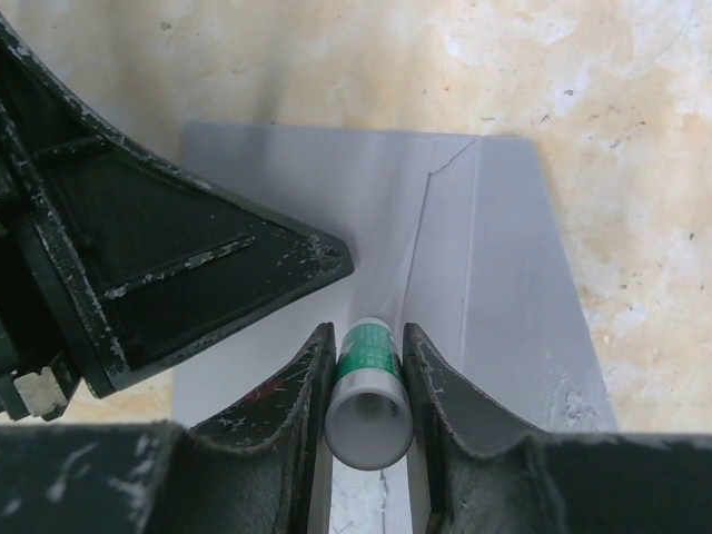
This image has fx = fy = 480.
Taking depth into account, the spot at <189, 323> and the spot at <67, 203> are 4.5 centimetres apart.
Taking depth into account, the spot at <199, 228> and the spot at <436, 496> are 10.4 centimetres apart.
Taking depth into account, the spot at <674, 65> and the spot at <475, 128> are 7.2 centimetres apart.
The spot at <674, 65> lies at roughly 15.9 centimetres from the camera.
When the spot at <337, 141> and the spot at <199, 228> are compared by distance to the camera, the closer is the spot at <199, 228>.
